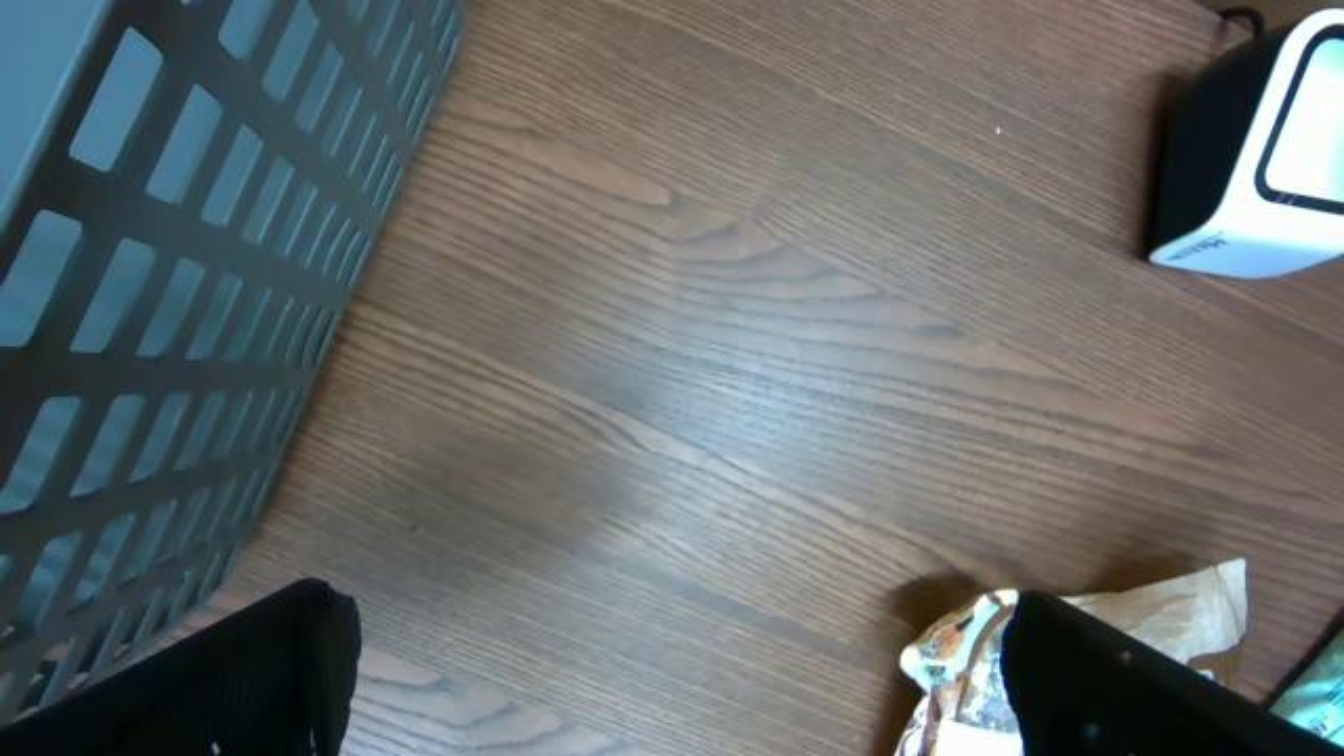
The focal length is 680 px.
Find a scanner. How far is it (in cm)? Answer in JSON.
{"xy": [1261, 156], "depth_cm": 34.9}
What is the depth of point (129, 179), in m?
0.139
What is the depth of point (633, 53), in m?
0.377
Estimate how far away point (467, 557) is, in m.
0.356
